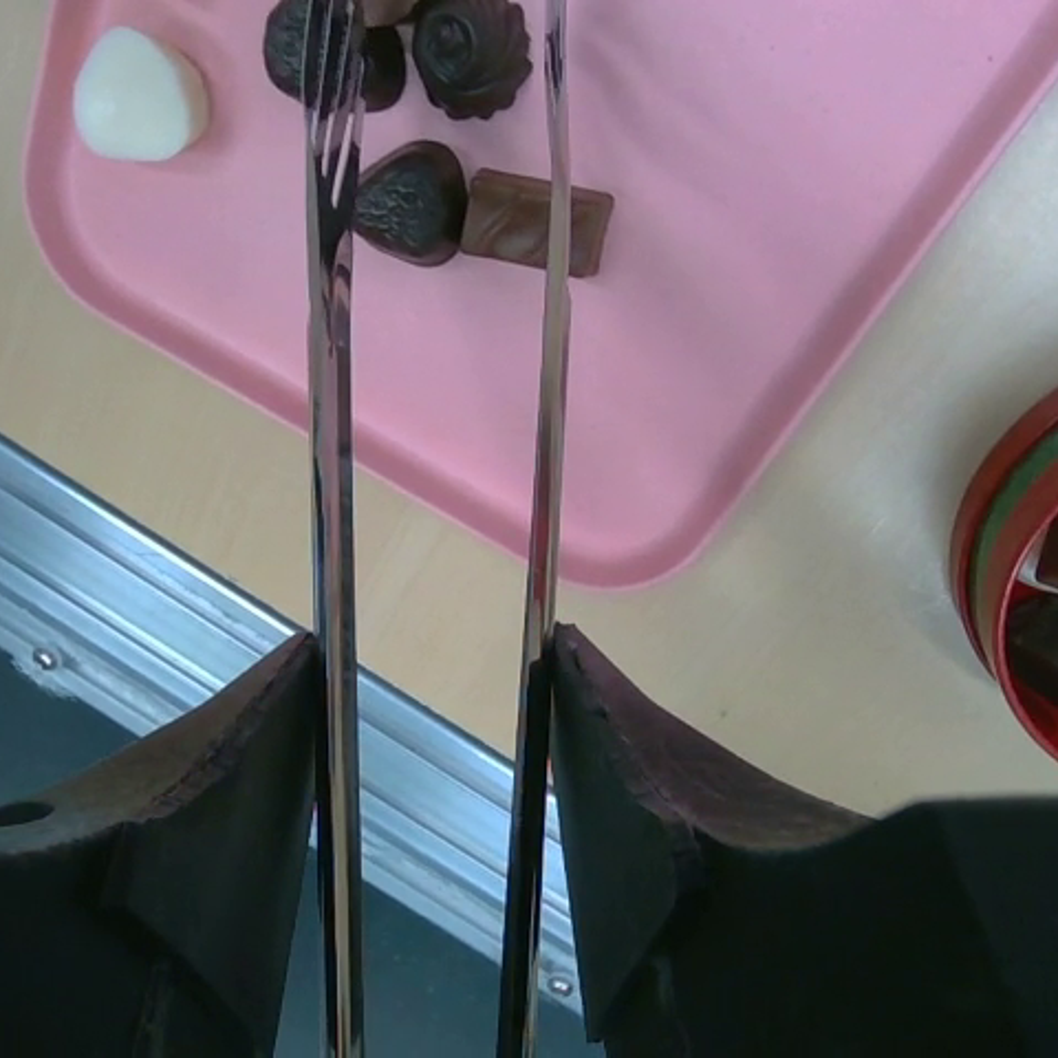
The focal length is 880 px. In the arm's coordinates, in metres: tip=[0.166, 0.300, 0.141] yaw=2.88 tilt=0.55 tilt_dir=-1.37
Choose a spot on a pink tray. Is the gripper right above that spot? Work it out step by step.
Pink tray: at (787, 148)
Where the gripper would land: (550, 464)
Gap right in the image: about 0.054 m
Gap up in the image: about 0.081 m
Image right, in the arm's axes = (cos(yaw), sin(yaw)) = (cos(2.88), sin(2.88)) = (-0.966, 0.259)
Image up, in the arm's axes = (-sin(yaw), cos(yaw)) = (-0.259, -0.966)
Move = gap right * image right + gap up * image up = 0.054 * (-0.966, 0.259) + 0.081 * (-0.259, -0.966) = (-0.073, -0.064) m
Target = tip + move = (0.166, 0.300) + (-0.073, -0.064) = (0.093, 0.236) m
Length of the move = sqrt((-0.073)^2 + (-0.064)^2) = 0.097 m
Lined up (within 0.02 m)? 0.097 >= 0.02, so no
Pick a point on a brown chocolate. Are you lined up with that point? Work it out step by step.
Brown chocolate: at (510, 208)
Where the gripper would land: (550, 464)
Gap right in the image: about -0.009 m
Gap up in the image: about 0.068 m
Image right, in the arm's axes = (cos(yaw), sin(yaw)) = (cos(2.88), sin(2.88)) = (-0.966, 0.259)
Image up, in the arm's axes = (-sin(yaw), cos(yaw)) = (-0.259, -0.966)
Move = gap right * image right + gap up * image up = -0.009 * (-0.966, 0.259) + 0.068 * (-0.259, -0.966) = (-0.009, -0.068) m
Target = tip + move = (0.166, 0.300) + (-0.009, -0.068) = (0.157, 0.232) m
Length of the move = sqrt((-0.009)^2 + (-0.068)^2) = 0.069 m
Lined up (within 0.02 m)? 0.069 >= 0.02, so no
